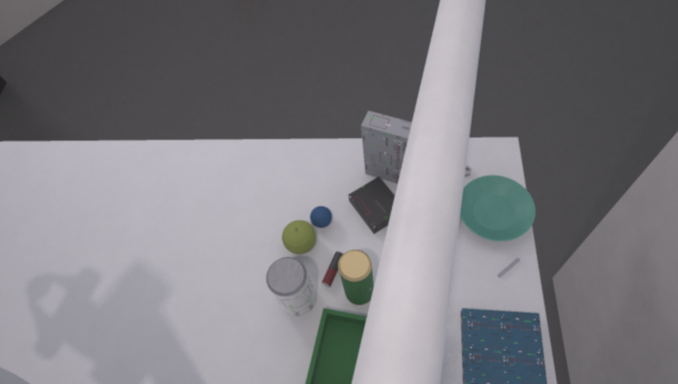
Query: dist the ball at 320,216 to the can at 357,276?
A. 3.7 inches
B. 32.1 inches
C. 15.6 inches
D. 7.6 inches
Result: D. 7.6 inches
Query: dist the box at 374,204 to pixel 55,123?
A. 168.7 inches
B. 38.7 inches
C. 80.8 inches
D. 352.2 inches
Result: C. 80.8 inches
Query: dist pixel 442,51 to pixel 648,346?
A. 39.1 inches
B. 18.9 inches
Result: A. 39.1 inches
